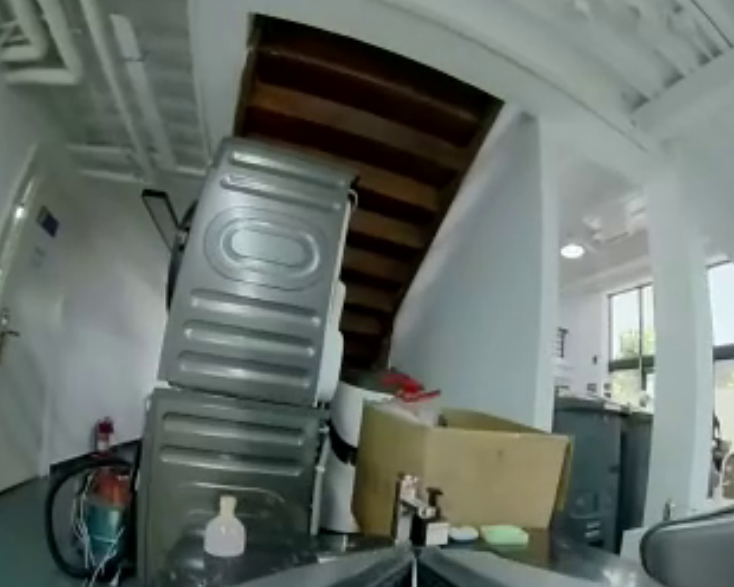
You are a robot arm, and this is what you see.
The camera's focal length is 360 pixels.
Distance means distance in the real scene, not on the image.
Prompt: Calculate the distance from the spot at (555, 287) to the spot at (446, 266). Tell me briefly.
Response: ~0.96 m

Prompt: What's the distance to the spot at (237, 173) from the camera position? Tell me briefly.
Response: 1.17 m from the camera.

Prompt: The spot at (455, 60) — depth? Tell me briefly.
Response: Somewhere near 1.47 m.

